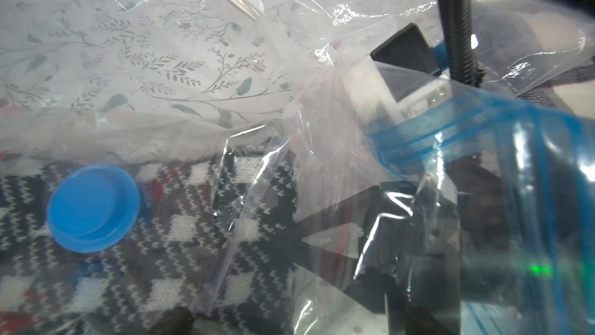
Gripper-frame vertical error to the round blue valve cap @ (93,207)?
The up/down move of the end effector in its own frame that lines it up with the round blue valve cap @ (93,207) is 2.1 centimetres up.
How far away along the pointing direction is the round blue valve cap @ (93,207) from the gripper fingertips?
Measured along the approach axis, the fingertips are short of the round blue valve cap @ (93,207) by 5.0 centimetres.
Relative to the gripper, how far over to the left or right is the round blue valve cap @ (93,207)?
In the left-right direction, the round blue valve cap @ (93,207) is displaced from the claw by 12.3 centimetres left.
